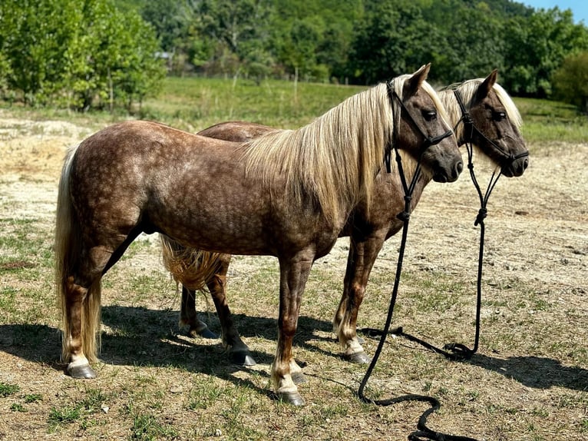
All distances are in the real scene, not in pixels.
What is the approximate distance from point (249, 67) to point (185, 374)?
58178 millimetres

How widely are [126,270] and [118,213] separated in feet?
10.7

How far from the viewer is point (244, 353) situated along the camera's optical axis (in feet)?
17.1

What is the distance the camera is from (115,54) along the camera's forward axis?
915 inches

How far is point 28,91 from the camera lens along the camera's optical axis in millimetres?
21969

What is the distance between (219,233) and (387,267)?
401 cm

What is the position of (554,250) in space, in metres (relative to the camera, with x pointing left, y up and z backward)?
(-3.71, -0.43, -8.84)

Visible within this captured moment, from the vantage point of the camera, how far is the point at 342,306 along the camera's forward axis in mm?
5891

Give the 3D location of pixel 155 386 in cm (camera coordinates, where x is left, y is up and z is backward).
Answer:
(101, -121, -453)

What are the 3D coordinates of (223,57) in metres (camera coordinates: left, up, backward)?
(7.89, 18.32, -69.69)

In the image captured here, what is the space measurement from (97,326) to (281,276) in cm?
155

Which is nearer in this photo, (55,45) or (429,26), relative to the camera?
(55,45)

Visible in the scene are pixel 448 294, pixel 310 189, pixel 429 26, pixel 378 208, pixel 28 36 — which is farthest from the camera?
pixel 429 26

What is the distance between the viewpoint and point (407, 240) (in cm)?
929

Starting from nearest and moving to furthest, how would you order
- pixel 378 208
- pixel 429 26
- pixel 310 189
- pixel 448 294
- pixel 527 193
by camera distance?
pixel 310 189, pixel 378 208, pixel 448 294, pixel 527 193, pixel 429 26

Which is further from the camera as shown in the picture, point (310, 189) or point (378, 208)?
point (378, 208)

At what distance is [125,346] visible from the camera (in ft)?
17.7

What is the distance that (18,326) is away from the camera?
5578mm

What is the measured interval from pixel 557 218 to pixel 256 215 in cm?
827

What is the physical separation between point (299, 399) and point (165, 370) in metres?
1.14

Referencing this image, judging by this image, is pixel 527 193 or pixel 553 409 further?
pixel 527 193

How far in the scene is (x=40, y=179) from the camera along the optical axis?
497 inches

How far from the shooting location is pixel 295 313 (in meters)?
4.48
